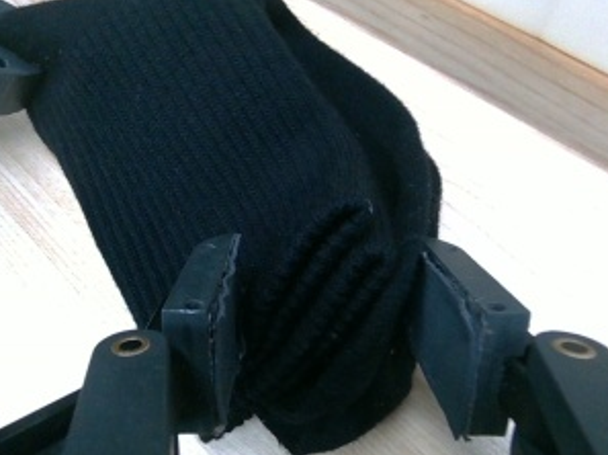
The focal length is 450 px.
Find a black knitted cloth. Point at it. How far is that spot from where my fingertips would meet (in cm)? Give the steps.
Where the fingertips would meet: at (320, 267), depth ≈ 11.2 cm
Black knitted cloth: at (218, 132), depth ≈ 11.0 cm
Forward = object depth − fingertip depth = 11.0 − 11.2 = -0.2 cm
Right of the fingertips ≈ -2.6 cm
Down from the fingertips ≈ -3.4 cm
Total distance = √(forward² + right² + down²) = √((-0.2)² + (-2.6)² + (-3.4)²) = 4.3 cm
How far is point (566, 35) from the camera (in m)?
0.120
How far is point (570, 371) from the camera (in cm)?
6.0
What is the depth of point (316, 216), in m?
0.092
